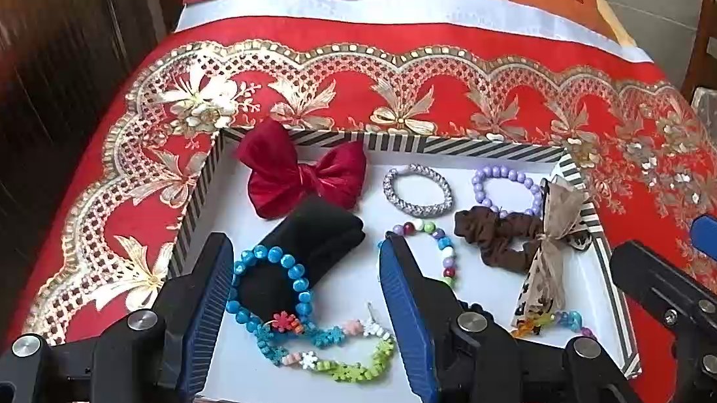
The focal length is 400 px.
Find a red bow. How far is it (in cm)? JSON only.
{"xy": [278, 181], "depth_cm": 32.6}
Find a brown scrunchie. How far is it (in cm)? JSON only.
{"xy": [478, 225], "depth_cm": 28.5}
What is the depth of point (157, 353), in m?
0.07
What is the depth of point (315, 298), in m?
0.27
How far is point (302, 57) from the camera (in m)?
0.44
